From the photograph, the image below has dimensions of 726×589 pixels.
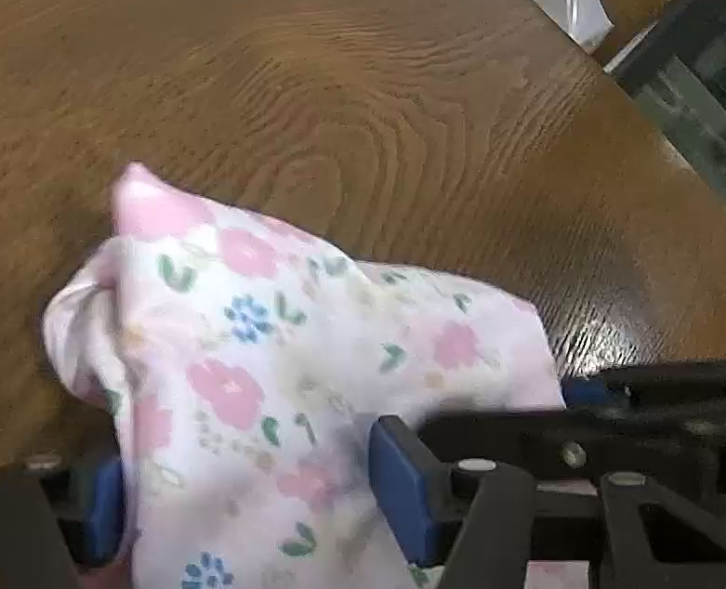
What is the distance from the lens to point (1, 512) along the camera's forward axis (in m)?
0.079

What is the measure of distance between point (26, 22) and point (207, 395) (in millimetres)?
165

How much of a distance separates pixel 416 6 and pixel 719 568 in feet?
1.048

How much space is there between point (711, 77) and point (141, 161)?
8.374ft

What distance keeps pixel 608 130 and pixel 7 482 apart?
36.2 cm

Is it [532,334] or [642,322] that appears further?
[642,322]

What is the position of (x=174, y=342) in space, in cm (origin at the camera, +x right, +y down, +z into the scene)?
(-3.5, 0.9, 12.5)

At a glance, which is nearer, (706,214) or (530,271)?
(530,271)

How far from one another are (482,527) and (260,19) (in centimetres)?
23.7

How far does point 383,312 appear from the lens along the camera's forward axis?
0.165 metres

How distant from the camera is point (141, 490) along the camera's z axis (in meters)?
0.111

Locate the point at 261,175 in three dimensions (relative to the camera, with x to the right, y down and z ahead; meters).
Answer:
(-0.033, -0.039, 0.224)

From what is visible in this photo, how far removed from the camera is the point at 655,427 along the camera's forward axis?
140 mm

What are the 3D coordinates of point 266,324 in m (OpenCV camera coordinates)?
(-0.020, 0.006, 0.140)

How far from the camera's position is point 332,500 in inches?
5.33

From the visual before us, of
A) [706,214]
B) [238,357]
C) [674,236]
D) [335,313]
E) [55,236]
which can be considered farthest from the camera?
[706,214]

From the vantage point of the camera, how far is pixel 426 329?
0.560ft

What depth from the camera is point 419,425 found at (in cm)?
15.7

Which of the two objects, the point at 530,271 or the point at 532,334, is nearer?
the point at 532,334

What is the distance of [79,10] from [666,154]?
344 mm

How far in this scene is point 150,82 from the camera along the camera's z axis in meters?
0.220

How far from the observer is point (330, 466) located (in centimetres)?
13.8

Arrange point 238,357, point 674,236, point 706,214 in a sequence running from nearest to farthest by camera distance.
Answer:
1. point 238,357
2. point 674,236
3. point 706,214
